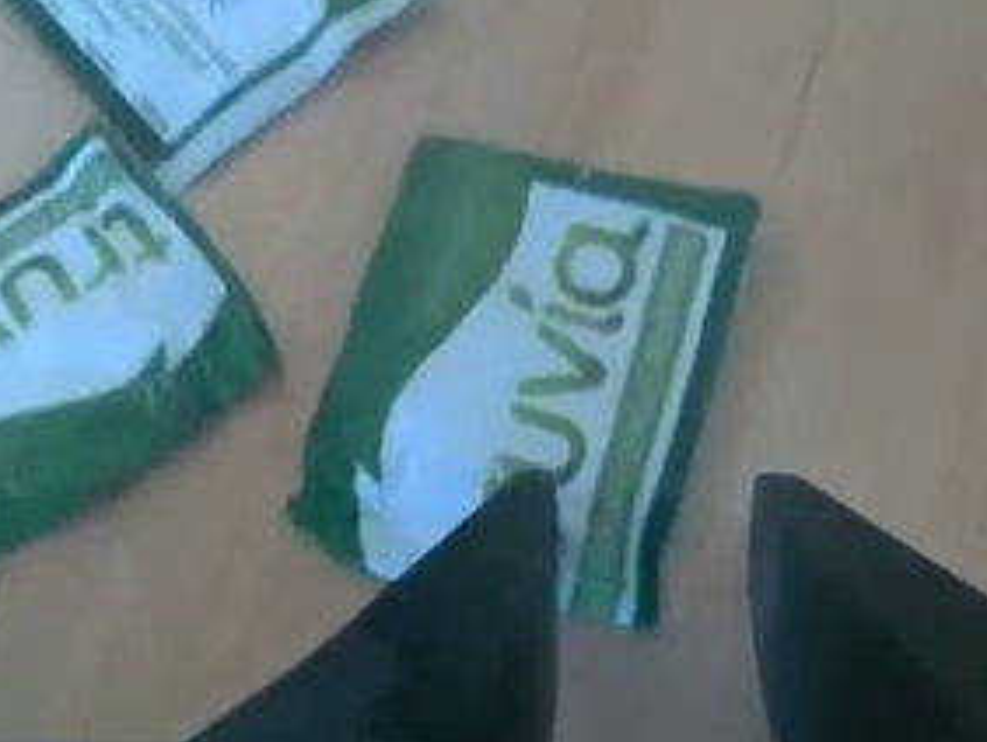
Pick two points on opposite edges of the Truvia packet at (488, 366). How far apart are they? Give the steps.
True size: about 3.8 cm
Edge pixels: (347, 331), (697, 419)
Size in pixels = sqrt((697 - 347)^2 + (419 - 331)^2) = 361 px
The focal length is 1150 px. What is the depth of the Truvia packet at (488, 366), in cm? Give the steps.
Distance = focal length * true size / size in pixels = 1150 * 3.8 / 361 = 12.1 cm
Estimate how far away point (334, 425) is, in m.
0.117
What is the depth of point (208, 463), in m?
0.119
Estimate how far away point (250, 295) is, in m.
0.126
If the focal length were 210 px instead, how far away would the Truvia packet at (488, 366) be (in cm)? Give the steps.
Distance = focal length * true size / size in pixels = 210 * 3.8 / 361 = 2.2 cm
